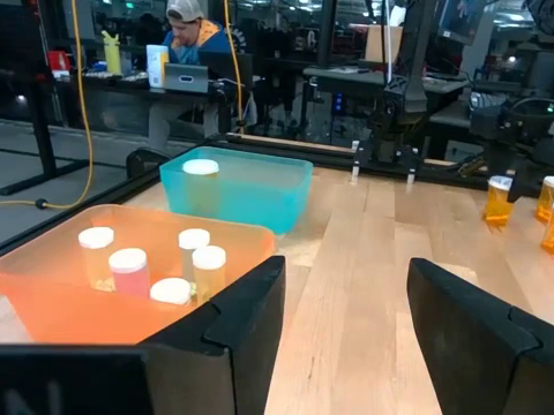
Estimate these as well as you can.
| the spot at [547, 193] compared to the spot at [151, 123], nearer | the spot at [547, 193] |
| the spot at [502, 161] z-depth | 0.536m |
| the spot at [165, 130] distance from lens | 2.729m |
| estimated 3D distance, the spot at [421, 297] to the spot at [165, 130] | 2.818m |
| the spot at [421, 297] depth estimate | 0.090m |
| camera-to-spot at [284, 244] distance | 0.463m |
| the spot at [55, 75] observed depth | 2.334m |
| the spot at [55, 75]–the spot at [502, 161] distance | 2.532m |
